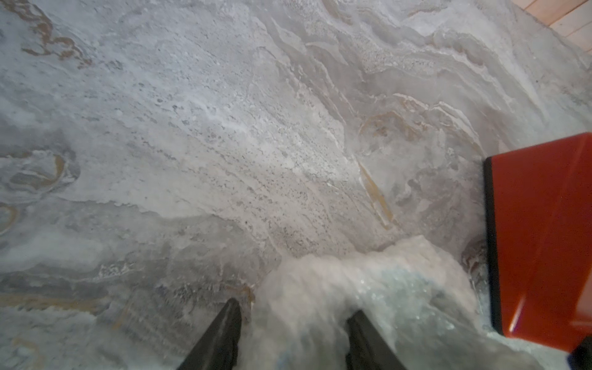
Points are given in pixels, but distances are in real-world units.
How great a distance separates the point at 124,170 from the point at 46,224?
1.48 inches

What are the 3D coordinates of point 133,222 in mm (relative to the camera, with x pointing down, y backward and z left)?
(16, -106, 80)

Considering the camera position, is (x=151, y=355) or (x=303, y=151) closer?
(x=151, y=355)

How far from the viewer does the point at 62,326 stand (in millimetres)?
91

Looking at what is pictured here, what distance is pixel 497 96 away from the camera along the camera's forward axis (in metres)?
0.23

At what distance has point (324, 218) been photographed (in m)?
0.14

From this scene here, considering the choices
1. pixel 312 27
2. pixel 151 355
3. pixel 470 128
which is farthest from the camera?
pixel 470 128

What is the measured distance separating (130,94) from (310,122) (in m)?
0.11

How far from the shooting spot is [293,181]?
13.7 cm

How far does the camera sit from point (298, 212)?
0.443 ft

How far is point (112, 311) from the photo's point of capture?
0.321ft

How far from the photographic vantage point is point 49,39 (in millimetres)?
105

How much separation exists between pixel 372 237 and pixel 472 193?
0.403 ft

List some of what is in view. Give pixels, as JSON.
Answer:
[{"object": "red tape dispenser", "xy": [538, 239]}]

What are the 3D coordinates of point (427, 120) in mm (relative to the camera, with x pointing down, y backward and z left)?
(-58, -188, -124)

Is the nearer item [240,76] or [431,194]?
[240,76]

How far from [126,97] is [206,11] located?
73mm

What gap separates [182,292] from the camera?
0.11 metres
